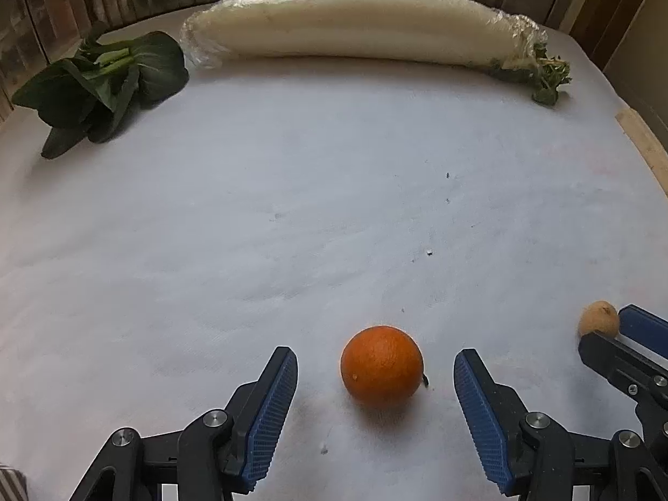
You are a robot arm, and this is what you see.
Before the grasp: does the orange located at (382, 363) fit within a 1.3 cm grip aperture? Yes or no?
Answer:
No
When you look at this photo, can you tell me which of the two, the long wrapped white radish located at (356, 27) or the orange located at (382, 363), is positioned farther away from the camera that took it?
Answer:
long wrapped white radish
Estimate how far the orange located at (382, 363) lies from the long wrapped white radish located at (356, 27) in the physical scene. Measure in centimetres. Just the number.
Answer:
23.6
